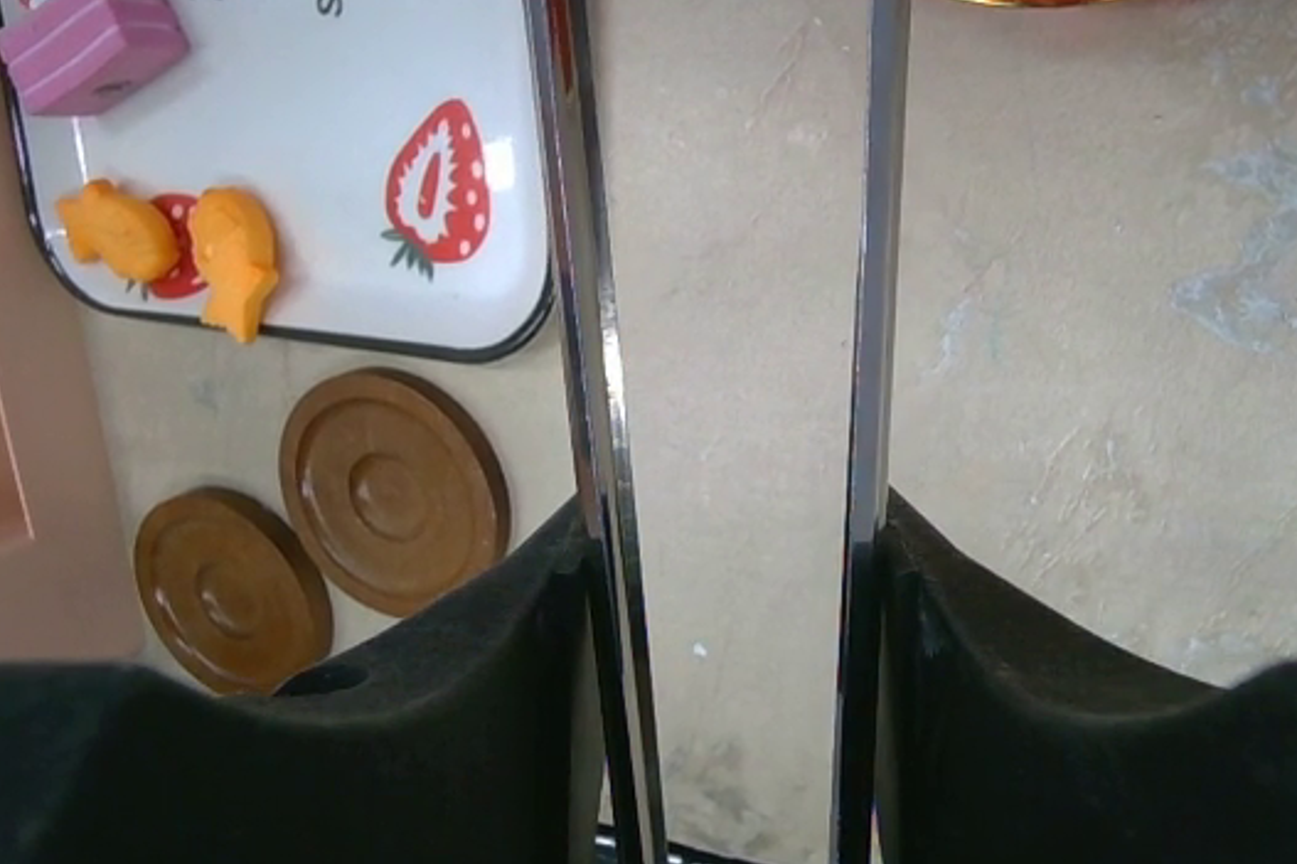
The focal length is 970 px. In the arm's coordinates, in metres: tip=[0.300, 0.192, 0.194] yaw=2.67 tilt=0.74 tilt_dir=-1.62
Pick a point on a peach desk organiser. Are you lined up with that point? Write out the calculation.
Peach desk organiser: at (35, 579)
Spot straight below the gripper: (939, 321)
Offset right in the picture: about -0.401 m
Offset up in the picture: about -0.133 m
Picture right, in the arm's axes = (cos(yaw), sin(yaw)) = (cos(2.67), sin(2.67)) = (-0.891, 0.454)
Picture up, in the arm's axes = (-sin(yaw), cos(yaw)) = (-0.454, -0.891)
Move = offset right * picture right + offset up * picture up = -0.401 * (-0.891, 0.454) + (-0.133) * (-0.454, -0.891) = (0.418, -0.064) m
Target = tip + move = (0.300, 0.192) + (0.418, -0.064) = (0.718, 0.128) m
Distance to move = sqrt(0.418^2 + (-0.064)^2) = 0.423 m
Lined up (within 0.02 m)? 0.423 >= 0.02, so no
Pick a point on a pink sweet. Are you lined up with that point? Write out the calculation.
Pink sweet: at (102, 35)
Spot straight below the gripper: (939, 321)
Offset right in the picture: about -0.309 m
Offset up in the picture: about 0.100 m
Picture right, in the arm's axes = (cos(yaw), sin(yaw)) = (cos(2.67), sin(2.67)) = (-0.891, 0.454)
Picture up, in the arm's axes = (-sin(yaw), cos(yaw)) = (-0.454, -0.891)
Move = offset right * picture right + offset up * picture up = -0.309 * (-0.891, 0.454) + 0.100 * (-0.454, -0.891) = (0.230, -0.229) m
Target = tip + move = (0.300, 0.192) + (0.230, -0.229) = (0.530, -0.037) m
Distance to move = sqrt(0.230^2 + (-0.229)^2) = 0.325 m
Lined up (within 0.02 m)? 0.325 >= 0.02, so no
